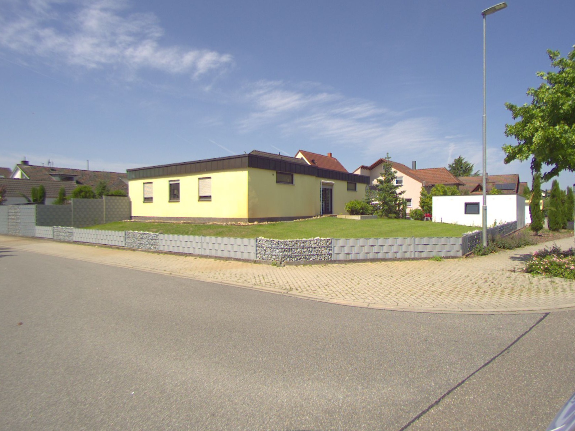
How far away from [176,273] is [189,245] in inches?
120

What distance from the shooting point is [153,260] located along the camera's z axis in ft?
39.4

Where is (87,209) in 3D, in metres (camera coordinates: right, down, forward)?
(-12.97, -0.38, 23.84)

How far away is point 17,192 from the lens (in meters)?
29.6

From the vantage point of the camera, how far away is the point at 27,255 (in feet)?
47.2

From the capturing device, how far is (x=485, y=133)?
11.8 m

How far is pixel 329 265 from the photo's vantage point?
9757 mm

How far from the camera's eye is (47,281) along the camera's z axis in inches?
341

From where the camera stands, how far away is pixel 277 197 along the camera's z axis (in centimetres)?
2064

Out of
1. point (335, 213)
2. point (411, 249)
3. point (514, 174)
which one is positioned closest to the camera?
point (411, 249)

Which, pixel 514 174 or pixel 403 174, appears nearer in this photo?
pixel 403 174

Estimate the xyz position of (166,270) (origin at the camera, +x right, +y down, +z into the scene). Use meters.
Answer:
(-3.40, 1.49, 10.27)

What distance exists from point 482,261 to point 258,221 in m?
11.9

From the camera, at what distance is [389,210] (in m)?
24.6

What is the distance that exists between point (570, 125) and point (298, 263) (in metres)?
7.29

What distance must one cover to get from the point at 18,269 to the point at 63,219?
13715 mm

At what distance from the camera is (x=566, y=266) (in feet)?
26.7

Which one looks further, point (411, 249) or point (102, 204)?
point (102, 204)

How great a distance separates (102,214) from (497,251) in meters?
23.4

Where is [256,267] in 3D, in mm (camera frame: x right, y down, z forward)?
(-839, 1367, 9827)

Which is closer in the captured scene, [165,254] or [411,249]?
[411,249]

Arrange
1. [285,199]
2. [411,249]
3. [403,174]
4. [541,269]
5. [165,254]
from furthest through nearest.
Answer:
1. [403,174]
2. [285,199]
3. [165,254]
4. [411,249]
5. [541,269]

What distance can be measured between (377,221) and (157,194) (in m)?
14.4
